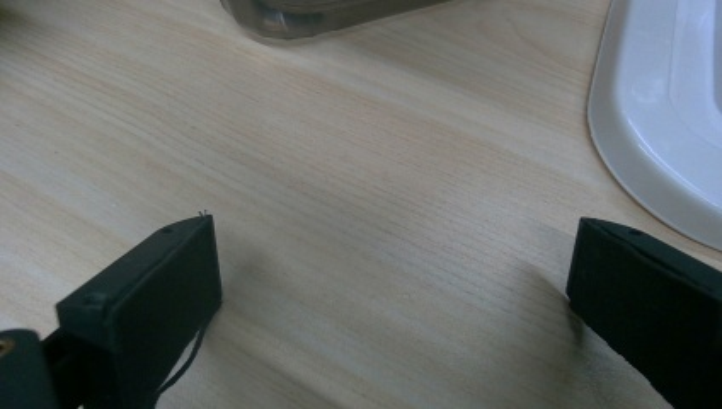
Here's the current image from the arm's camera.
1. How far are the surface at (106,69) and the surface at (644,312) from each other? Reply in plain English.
The segment joining the surface at (106,69) and the surface at (644,312) has a length of 6.9 inches.
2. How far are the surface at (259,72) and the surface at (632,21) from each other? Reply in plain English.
The segment joining the surface at (259,72) and the surface at (632,21) has a length of 5.3 inches.
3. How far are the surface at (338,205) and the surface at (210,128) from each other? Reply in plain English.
The segment joining the surface at (338,205) and the surface at (210,128) has a length of 2.0 inches.
